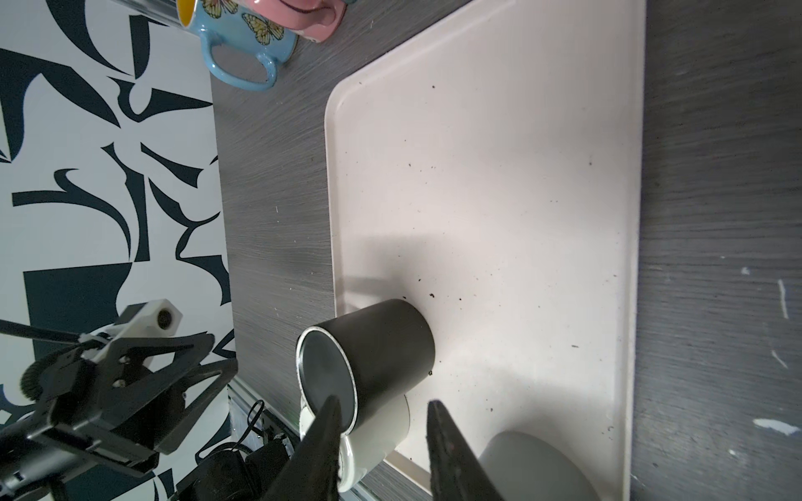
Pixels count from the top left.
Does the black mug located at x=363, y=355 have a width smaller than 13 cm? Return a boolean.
True
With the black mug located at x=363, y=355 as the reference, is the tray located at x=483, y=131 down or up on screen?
Up.
